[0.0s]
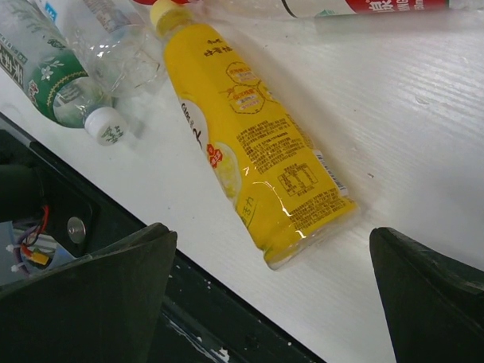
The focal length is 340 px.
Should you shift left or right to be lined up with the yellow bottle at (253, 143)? Left
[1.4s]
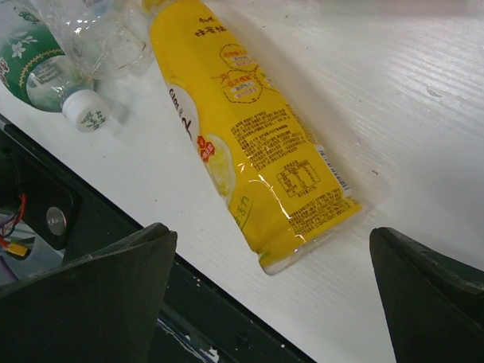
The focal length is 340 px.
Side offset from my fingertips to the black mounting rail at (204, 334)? 6 cm to the left
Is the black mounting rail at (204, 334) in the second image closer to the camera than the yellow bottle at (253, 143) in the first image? No
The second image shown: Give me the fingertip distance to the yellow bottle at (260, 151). 5 cm
